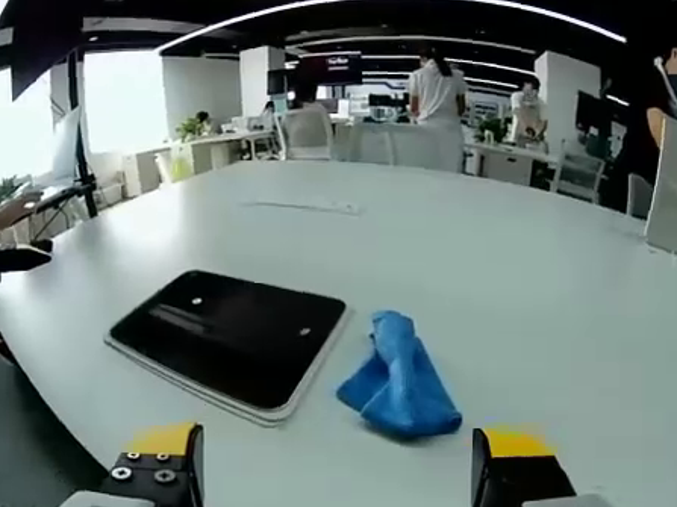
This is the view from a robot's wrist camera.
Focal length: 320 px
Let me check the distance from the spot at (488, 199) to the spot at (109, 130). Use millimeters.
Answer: 5177 millimeters.
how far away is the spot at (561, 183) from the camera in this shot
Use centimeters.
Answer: 237.7 centimeters.
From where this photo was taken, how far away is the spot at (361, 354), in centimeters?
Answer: 26.8 centimeters.
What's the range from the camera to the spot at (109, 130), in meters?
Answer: 3.719 meters.
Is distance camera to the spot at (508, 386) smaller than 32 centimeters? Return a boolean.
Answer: True
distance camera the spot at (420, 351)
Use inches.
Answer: 9.2 inches.
